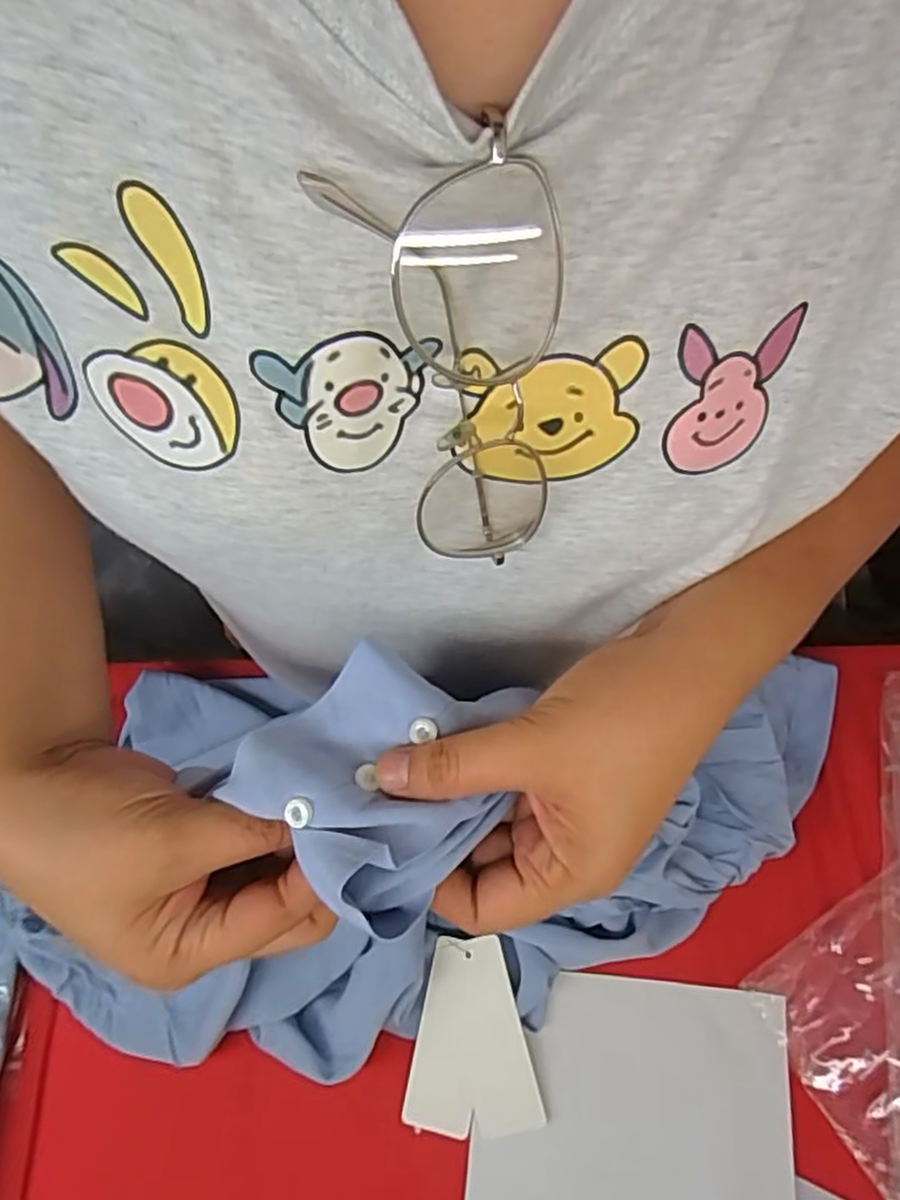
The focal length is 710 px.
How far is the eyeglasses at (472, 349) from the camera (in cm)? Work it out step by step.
Opposite edges: (325, 176), (455, 558)
Actual span ~ 12.1 cm
Apparent span = sqrt((455 - 325)**2 + (558 - 176)**2) = 404 px
Depth = focal length * actual span / apparent span = 710 * 12.1 / 404 = 21.3 cm
